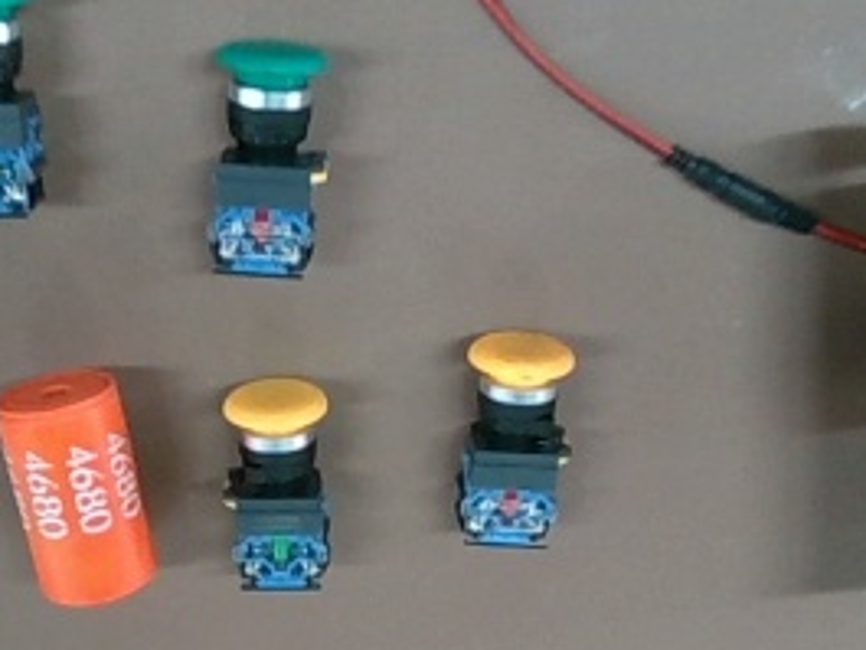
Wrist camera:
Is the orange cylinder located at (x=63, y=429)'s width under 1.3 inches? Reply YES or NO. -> NO
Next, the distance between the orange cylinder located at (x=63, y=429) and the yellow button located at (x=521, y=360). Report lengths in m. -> 0.167 meters
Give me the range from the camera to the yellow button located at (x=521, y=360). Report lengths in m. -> 0.460 meters
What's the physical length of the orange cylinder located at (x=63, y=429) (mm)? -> 89 millimeters
